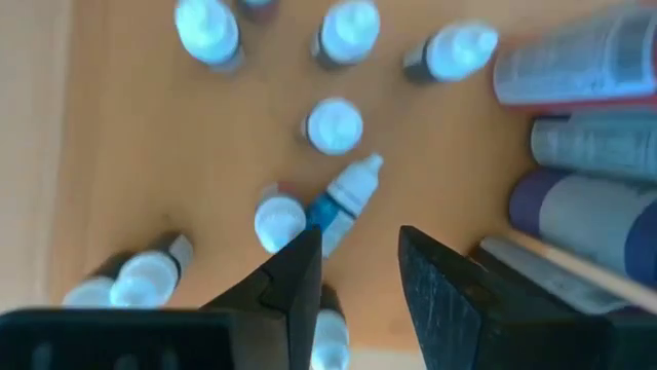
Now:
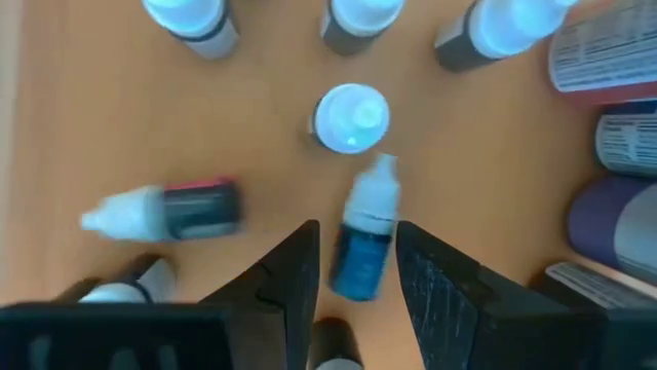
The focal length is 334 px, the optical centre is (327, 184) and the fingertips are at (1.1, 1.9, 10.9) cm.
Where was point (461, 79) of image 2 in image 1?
[424, 92]
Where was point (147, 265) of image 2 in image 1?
[171, 240]
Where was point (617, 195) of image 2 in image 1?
[544, 183]
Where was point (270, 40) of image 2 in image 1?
[271, 60]
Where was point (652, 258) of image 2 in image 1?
[569, 231]
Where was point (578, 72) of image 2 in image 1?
[513, 89]
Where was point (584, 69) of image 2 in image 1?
[517, 87]
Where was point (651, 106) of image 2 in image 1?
[566, 117]
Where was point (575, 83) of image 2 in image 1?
[512, 97]
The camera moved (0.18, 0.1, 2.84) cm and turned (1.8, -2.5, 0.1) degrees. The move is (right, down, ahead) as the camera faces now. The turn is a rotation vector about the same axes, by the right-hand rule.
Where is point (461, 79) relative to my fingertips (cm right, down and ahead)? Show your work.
Same point in image 1: (424, 92)
Lens distortion: small
Corrected for the turn = (424, 92) rotated by (-1.8, 2.5, -0.1) degrees = (439, 102)
Disparity in y = 102 - 79 = 23 px
Pixels from centre = 102 - 184 = -82 px
Depth = (focal length * move down - pixels from centre * move ahead) / disparity = (334 * 0.1 - (-82) * 2.84) / 23 = (33.4 - (-232.88)) / 23 = 266.28 / 23 = 11.6 cm
Right of the camera = (x - centre x) * depth / focal length = (461 - 327) * 11.6 / 334 = 4.7 cm
Down from the camera = (y - centre y) * depth / focal length = (79 - 184) * 11.6 / 334 = -3.6 cm
From the fingertips = (right, down, depth) - fingertips = (4.7, -3.6, 11.6) - (1.1, 1.9, 10.9) = (3.6, -5.5, 0.7) cm
Would the fingertips close on that exact spot? no
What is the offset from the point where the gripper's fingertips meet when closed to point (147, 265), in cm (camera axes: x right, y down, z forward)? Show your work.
Same point in image 1: (171, 240)
Lens distortion: small
Corrected for the turn = (171, 240) rotated by (-1.8, 2.5, -0.1) degrees = (188, 250)
Disparity in x = 188 - 147 = 41 px
Pixels from centre = 188 - 327 = -139 px
Depth = (focal length * move right - pixels from centre * move ahead) / disparity = (334 * 0.18 - (-139) * 2.84) / 41 = (60.12 - (-394.76)) / 41 = 454.88 / 41 = 11.1 cm
Right of the camera = (x - centre x) * depth / focal length = (147 - 327) * 11.1 / 334 = -6.0 cm
Down from the camera = (y - centre y) * depth / focal length = (265 - 184) * 11.1 / 334 = 2.7 cm
From the fingertips = (right, down, depth) - fingertips = (-6.0, 2.7, 11.1) - (1.1, 1.9, 10.9) = (-7.1, 0.8, 0.2) cm
Would the fingertips close on that exact spot? no
